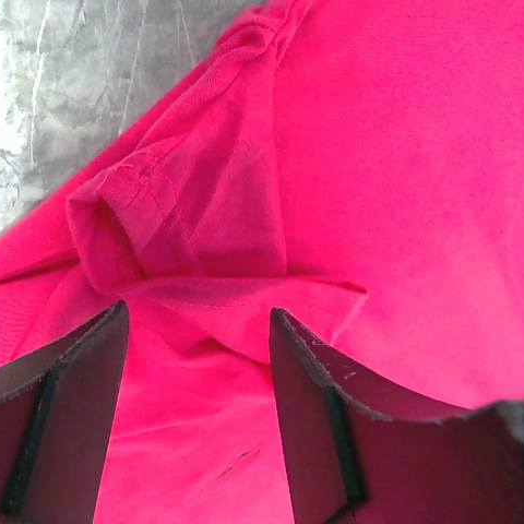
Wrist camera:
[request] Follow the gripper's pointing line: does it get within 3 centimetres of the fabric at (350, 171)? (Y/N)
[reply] N.
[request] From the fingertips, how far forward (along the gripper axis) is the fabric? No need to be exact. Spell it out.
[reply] Seven centimetres.
